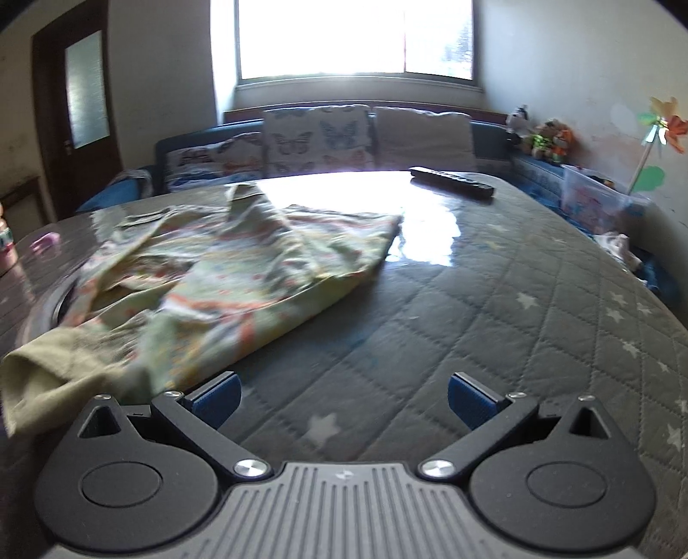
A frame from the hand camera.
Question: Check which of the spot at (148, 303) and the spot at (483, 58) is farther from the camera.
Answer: spot at (483, 58)

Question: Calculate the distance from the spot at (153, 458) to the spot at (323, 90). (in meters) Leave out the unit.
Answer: 2.61

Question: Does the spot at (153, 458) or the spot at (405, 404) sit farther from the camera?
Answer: spot at (405, 404)

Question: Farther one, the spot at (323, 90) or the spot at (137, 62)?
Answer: spot at (323, 90)

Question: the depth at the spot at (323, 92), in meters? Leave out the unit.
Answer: 2.08

